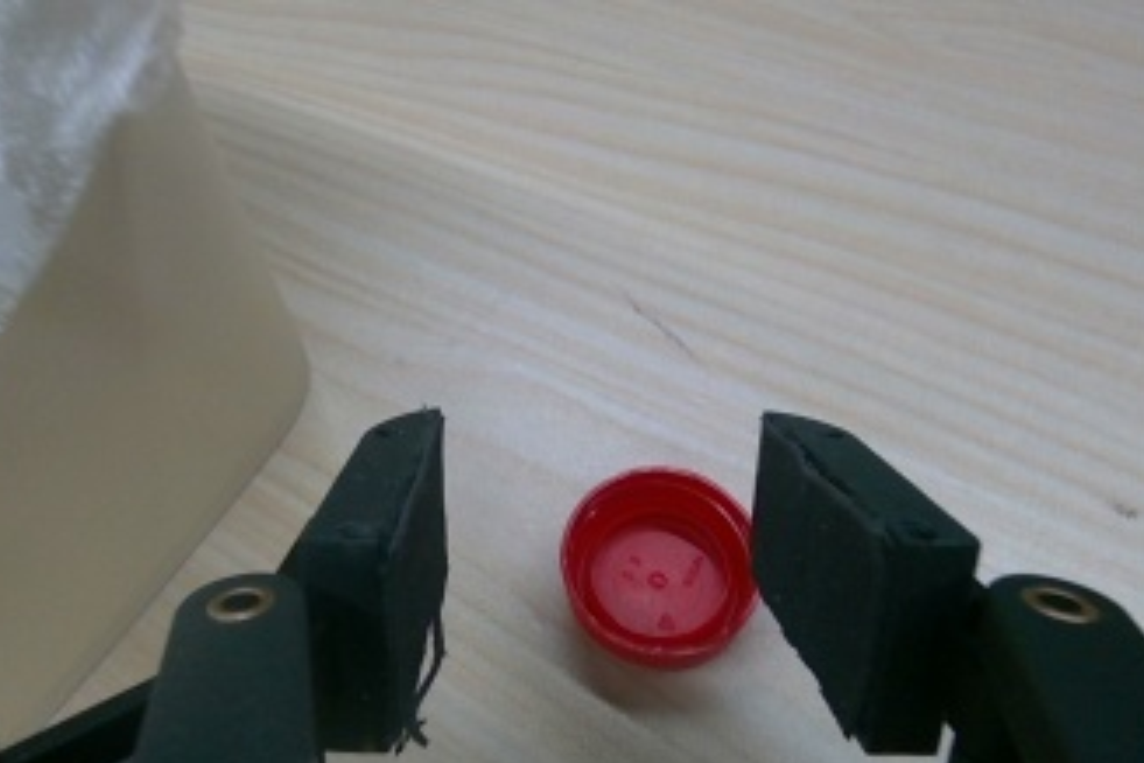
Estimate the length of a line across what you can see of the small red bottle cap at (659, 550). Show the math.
True span ≈ 3.3 cm
Edges: (659, 470), (659, 666)
Apparent span = 666 - 470 = 196 px
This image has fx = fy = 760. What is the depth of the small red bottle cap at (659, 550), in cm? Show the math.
Depth = focal length · true span / apparent span = 760 · 3.3 / 196 = 12.8 cm
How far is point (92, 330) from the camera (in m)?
0.106
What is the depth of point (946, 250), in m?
0.172
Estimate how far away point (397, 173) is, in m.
0.202
